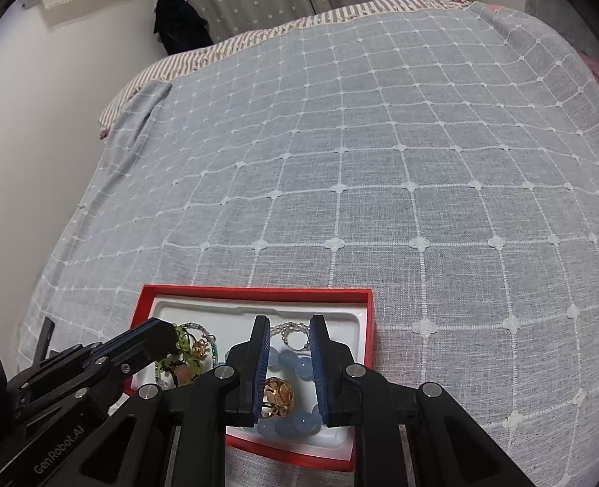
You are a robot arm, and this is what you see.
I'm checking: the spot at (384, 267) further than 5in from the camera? Yep.
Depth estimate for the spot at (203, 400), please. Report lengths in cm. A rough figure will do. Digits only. 6
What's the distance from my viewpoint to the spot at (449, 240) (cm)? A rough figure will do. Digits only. 18
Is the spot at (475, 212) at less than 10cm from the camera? Nope.
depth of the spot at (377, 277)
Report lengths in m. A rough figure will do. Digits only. 0.18
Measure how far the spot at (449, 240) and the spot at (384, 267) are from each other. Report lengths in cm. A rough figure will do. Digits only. 6
